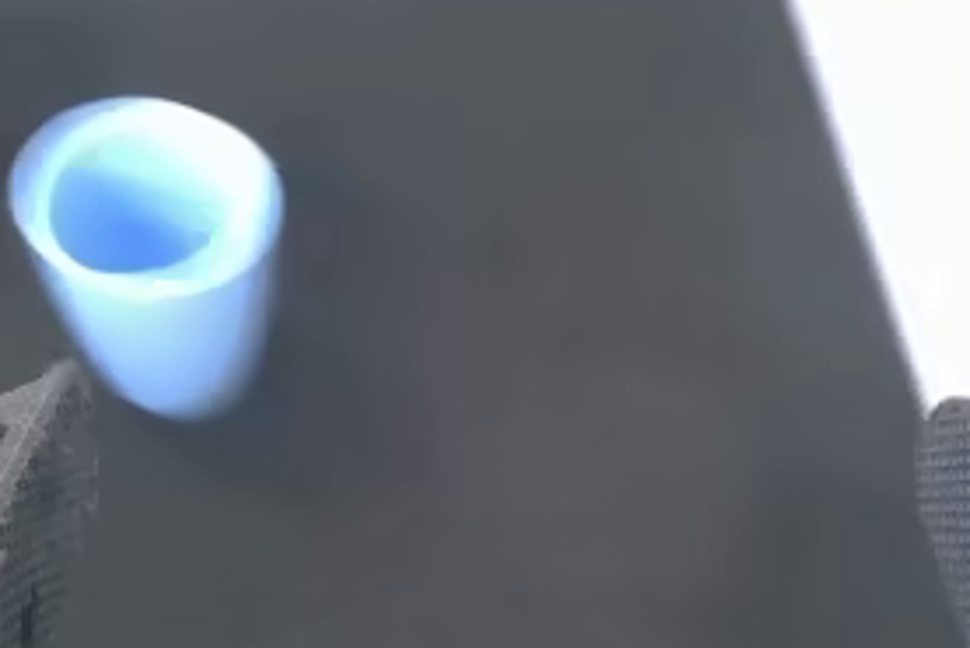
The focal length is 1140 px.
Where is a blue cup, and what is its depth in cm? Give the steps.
Position in the image: (141, 187)
Edge pixels: (98, 104), (241, 389)
Apparent size = √((241 − 98)² + (389 − 104)²) = 319 px
True size ≈ 11.3 cm
Distance = focal length × true size / apparent size = 1140 × 11.3 / 319 = 40.4 cm
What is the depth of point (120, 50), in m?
0.54
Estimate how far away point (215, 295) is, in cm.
36.8
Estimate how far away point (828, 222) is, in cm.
52.8
